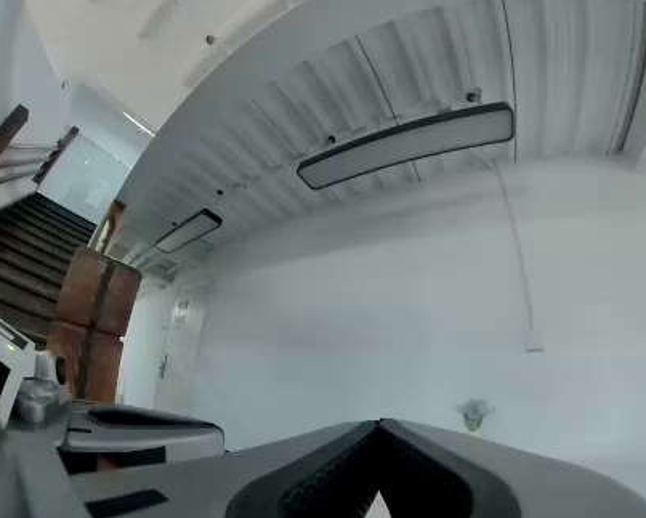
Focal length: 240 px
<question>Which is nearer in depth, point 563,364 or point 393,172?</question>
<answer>point 563,364</answer>
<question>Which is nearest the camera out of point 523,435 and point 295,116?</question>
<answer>point 523,435</answer>
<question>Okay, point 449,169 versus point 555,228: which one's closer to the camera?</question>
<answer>point 555,228</answer>
